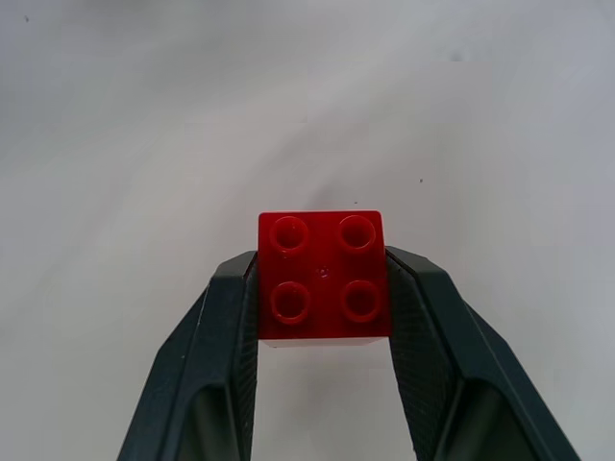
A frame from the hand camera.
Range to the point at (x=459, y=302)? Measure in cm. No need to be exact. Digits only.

7

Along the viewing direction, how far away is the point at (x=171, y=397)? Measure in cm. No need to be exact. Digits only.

6

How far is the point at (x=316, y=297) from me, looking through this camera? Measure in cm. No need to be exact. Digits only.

9

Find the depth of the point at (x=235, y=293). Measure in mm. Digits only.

71

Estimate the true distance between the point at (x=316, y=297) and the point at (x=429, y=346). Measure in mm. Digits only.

29

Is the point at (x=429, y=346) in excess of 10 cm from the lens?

nope

